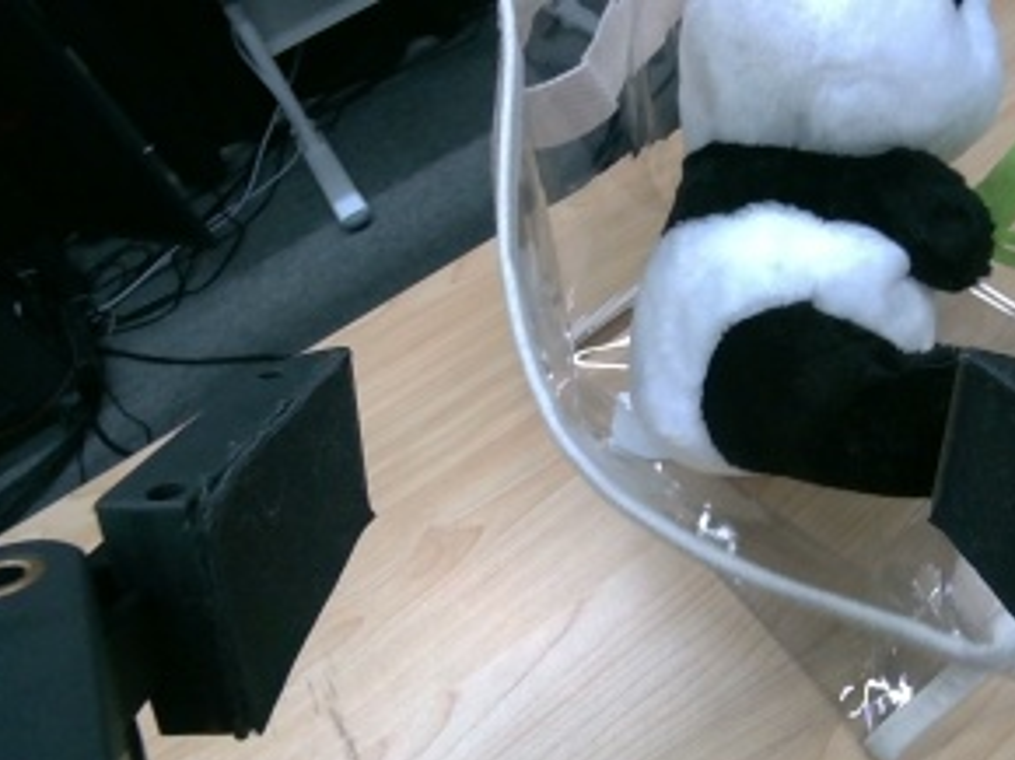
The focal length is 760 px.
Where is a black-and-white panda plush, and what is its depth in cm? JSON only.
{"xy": [838, 92], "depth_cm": 21.6}
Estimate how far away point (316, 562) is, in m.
0.09
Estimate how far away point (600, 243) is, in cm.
45.4
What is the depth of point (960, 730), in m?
0.26
